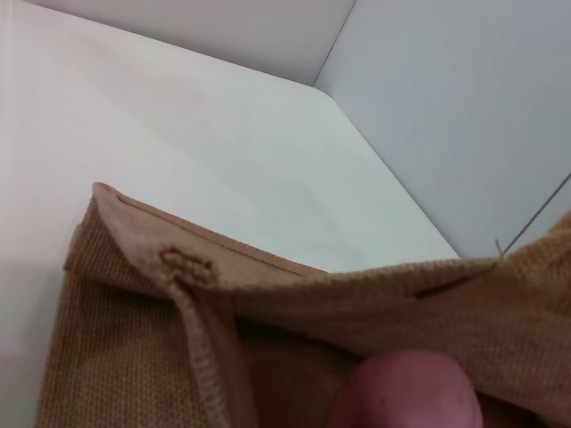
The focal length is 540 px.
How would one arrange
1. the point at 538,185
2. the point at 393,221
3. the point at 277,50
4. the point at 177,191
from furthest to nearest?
the point at 277,50 → the point at 393,221 → the point at 538,185 → the point at 177,191

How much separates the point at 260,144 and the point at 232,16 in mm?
245

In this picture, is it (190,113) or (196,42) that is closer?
(190,113)

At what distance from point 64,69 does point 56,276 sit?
26.4cm

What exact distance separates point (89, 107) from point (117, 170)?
8.9 centimetres

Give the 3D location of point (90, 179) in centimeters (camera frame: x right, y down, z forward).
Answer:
(-13.8, -2.4, 37.4)

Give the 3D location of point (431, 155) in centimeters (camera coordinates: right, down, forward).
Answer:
(15.6, -6.6, 60.3)

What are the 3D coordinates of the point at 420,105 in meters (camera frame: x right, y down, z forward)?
(0.149, -0.127, 0.628)

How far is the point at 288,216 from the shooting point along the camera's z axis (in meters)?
0.45

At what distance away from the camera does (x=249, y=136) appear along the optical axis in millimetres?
546

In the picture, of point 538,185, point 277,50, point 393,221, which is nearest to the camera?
point 538,185

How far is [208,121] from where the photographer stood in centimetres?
53.0

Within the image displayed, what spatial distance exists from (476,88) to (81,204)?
404 mm

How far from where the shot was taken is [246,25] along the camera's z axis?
71.7 centimetres

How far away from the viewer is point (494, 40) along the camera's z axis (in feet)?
1.78

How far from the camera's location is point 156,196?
391 mm

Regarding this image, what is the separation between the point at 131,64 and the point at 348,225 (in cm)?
27.9

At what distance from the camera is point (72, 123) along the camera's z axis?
421mm

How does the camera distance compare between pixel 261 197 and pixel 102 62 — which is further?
pixel 102 62

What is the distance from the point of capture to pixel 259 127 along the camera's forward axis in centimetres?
57.4

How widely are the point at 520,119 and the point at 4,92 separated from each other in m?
0.44

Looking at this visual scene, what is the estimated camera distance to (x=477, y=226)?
0.53m
